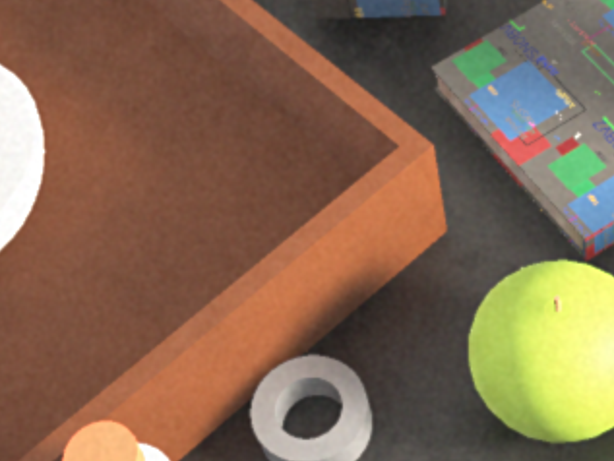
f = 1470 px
From the surface at (274, 99) to the surface at (157, 132) it is 68 mm.
The offset in depth of the surface at (274, 99) relative to the surface at (225, 359) is 119 mm.
From the lens, the surface at (157, 132) is about 810 mm away.
The camera depth at the surface at (512, 250) is 736 mm.
The surface at (489, 237) has a depth from the camera of 742 mm.
The actual distance between the surface at (489, 237) and the surface at (225, 359) is close to 156 mm.
A string stretched from the surface at (512, 250) to the surface at (223, 181) would measure 159 mm.
The camera is separated from the surface at (223, 181) by 785 mm.
